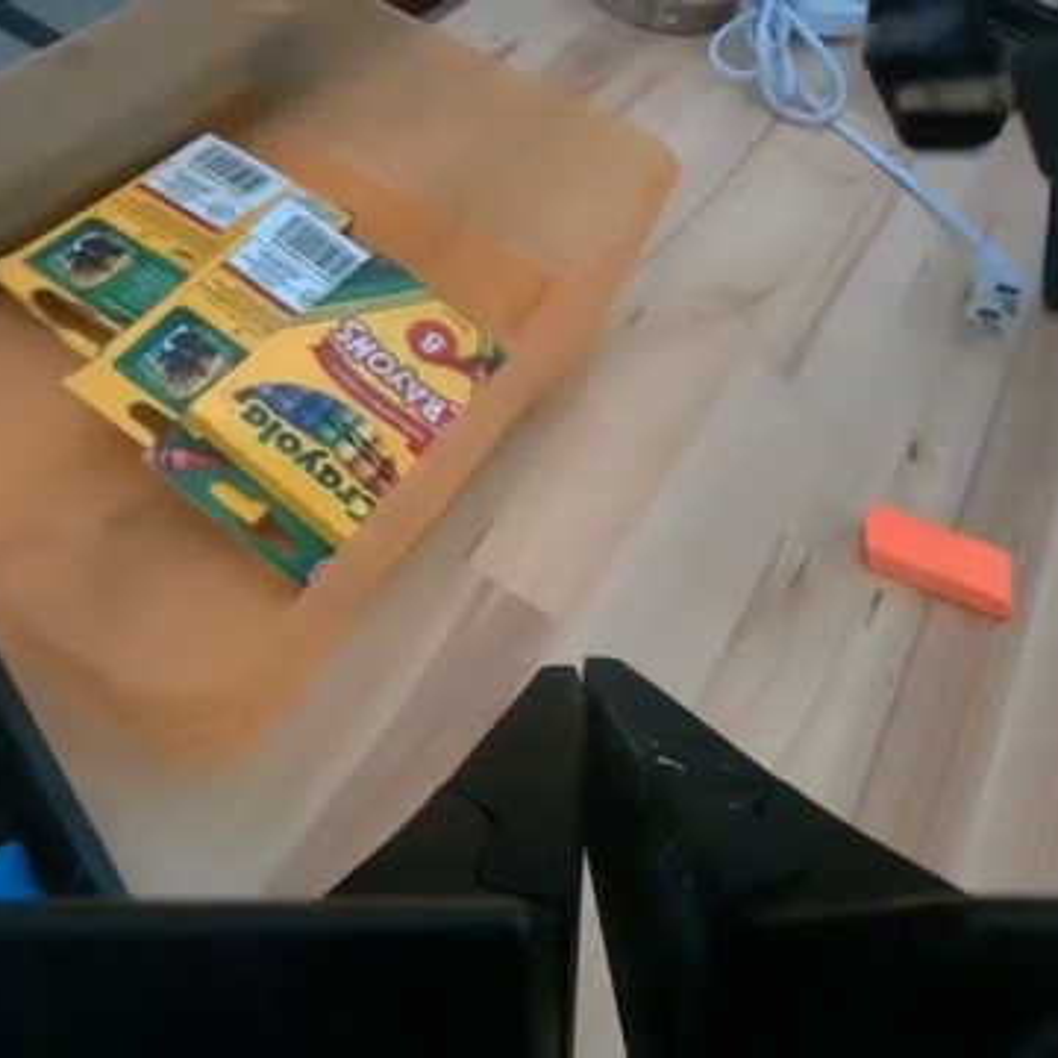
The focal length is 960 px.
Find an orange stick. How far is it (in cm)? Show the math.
Location: (921, 553)
Opposite edges: (864, 531), (1012, 588)
Size in pixels = √((1012 - 864)² + (588 - 531)²) = 159 px
Physical size ≈ 5.3 cm
Depth = focal length · physical size / size in pixels = 960 · 5.3 / 159 = 32.0 cm
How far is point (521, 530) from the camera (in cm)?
30.9
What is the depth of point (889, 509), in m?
0.33
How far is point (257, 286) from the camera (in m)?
0.32
